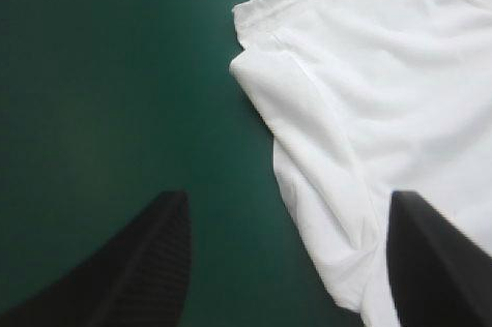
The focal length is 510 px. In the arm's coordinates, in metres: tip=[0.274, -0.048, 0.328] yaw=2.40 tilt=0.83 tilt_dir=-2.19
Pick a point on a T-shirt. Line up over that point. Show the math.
T-shirt: pixel (443, 65)
Going straight down, the gripper lands at: (341, 301)
Offset right in the picture ≈ 0.092 m
Offset up in the picture ≈ 0.172 m
Picture right, in the arm's axes = (cos(yaw), sin(yaw)) = (cos(2.40), sin(2.40)) = (-0.737, 0.675)
Picture up, in the arm's axes = (-sin(yaw), cos(yaw)) = (-0.675, -0.737)
Move = offset right × picture right + offset up × picture up = 0.092 × (-0.737, 0.675) + 0.172 × (-0.675, -0.737) = (-0.184, -0.065) m
Target = tip + move = (0.274, -0.048) + (-0.184, -0.065) = (0.090, -0.113) m
Distance to move = √((-0.184)² + (-0.065)²) = 0.195 m
Lined up before moving (within 0.02 m)? 0.195 ≥ 0.02, so no
